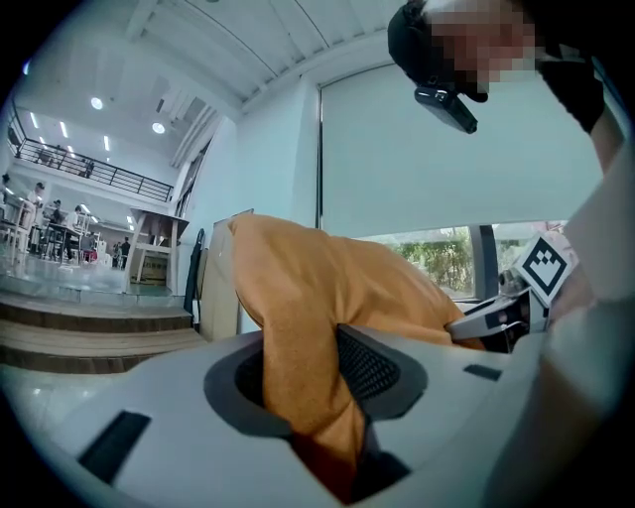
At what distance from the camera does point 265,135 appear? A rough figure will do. Around 107 centimetres.
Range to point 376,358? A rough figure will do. Around 7 centimetres.
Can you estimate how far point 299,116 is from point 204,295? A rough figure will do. Around 160 centimetres.
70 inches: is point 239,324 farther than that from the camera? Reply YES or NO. NO.
